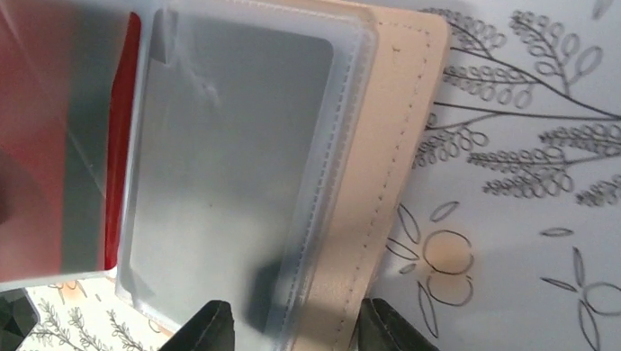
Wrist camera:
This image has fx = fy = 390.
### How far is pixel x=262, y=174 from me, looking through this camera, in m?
approximately 0.094 meters

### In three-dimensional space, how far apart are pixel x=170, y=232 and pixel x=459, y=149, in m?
approximately 0.079 meters

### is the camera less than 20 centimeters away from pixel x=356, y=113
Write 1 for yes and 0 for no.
1

